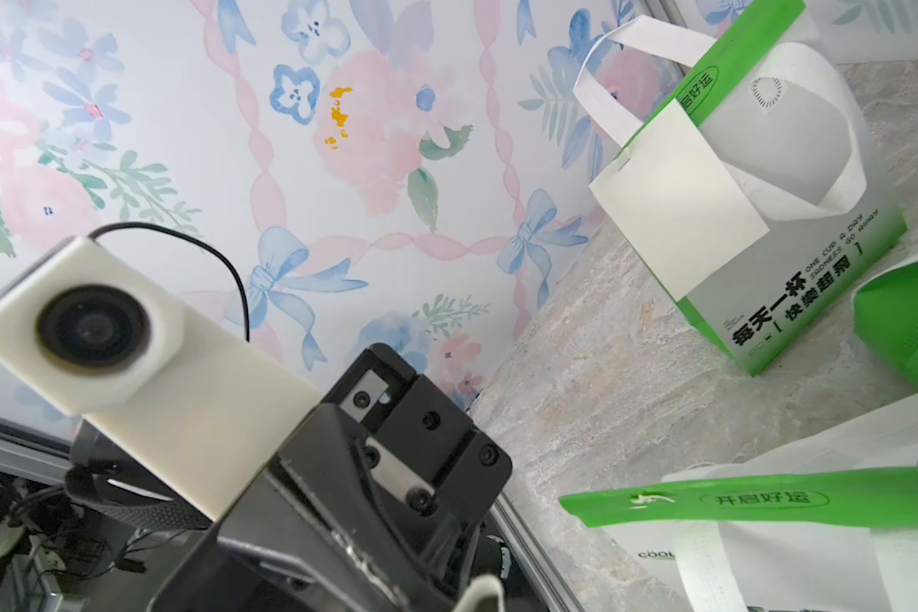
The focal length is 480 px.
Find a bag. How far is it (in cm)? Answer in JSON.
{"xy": [742, 192], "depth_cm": 39.0}
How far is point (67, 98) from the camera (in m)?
0.500
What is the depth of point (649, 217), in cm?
40.5
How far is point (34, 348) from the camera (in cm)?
11.1
